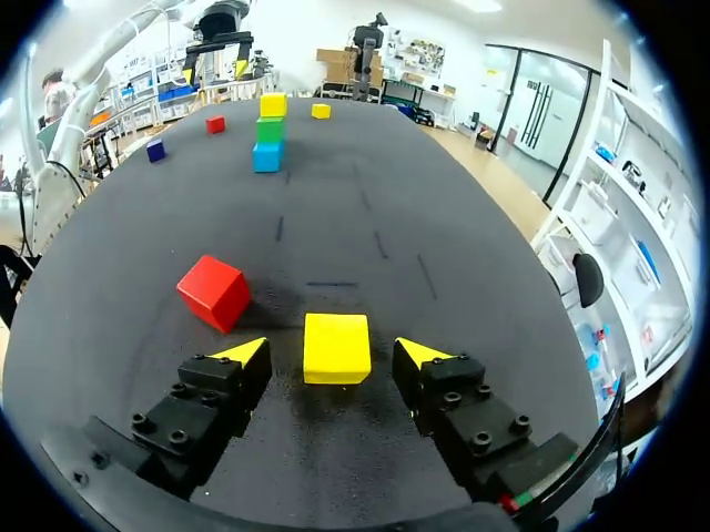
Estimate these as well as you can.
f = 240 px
(1) Tell me how far it is between the loose yellow cube at <336, 346> and point <493, 116>.
Solution: 507.2cm
(2) In this image, which is closer: point <465, 141> or the loose yellow cube at <336, 346>?
Solution: the loose yellow cube at <336, 346>
(3) Range to point <259, 336>?
Solution: 12.8cm
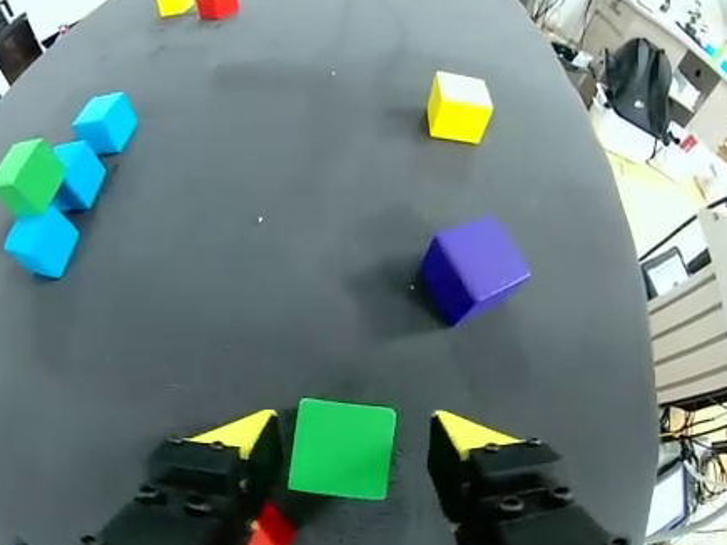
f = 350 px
(4) Tell me how far it is between point <552, 370> and point <316, 0>.
Solution: 38.7cm
(5) In this image, which is closer: point <199, 25> or the green cube at <341, 448>?
Solution: the green cube at <341, 448>
(6) Range to the purple cube at <472, 271>?
Solution: 12.4cm
